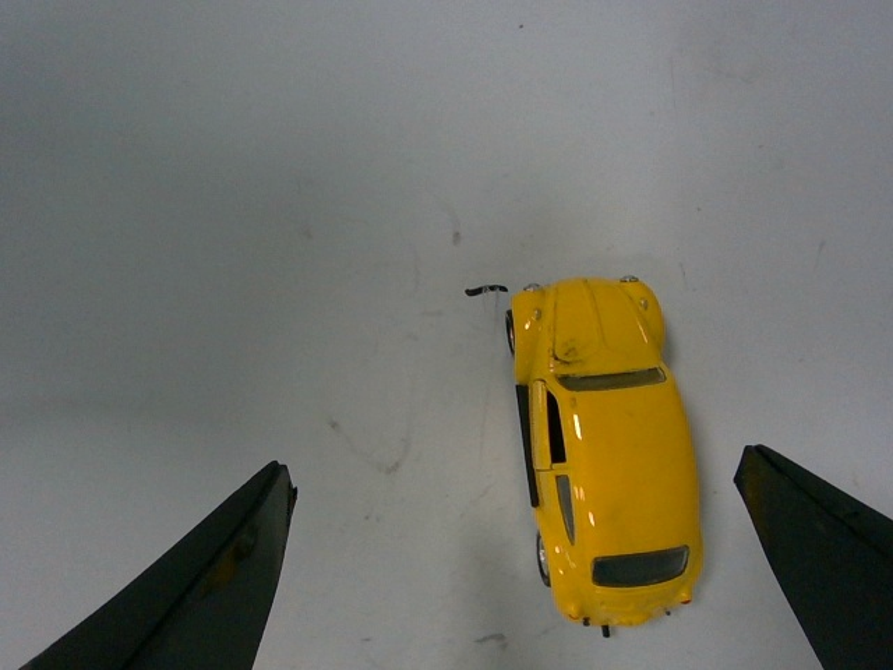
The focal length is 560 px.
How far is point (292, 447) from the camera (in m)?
0.183
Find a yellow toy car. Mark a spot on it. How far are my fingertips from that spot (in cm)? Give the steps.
Where the fingertips would meet: at (490, 466), depth: about 10.0 cm
Yellow toy car: at (609, 454), depth: about 14.4 cm
Ahead = object depth - fingertip depth = 14.4 - 10.0 = 4.4 cm
Right of the fingertips: about 3.4 cm
Down from the fingertips: about 0.7 cm
Straight-line distance = sqrt(ahead^2 + right^2 + down^2) = sqrt(4.4^2 + 3.4^2 + 0.7^2) = 5.6 cm
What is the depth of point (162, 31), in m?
0.224
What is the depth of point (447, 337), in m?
0.195
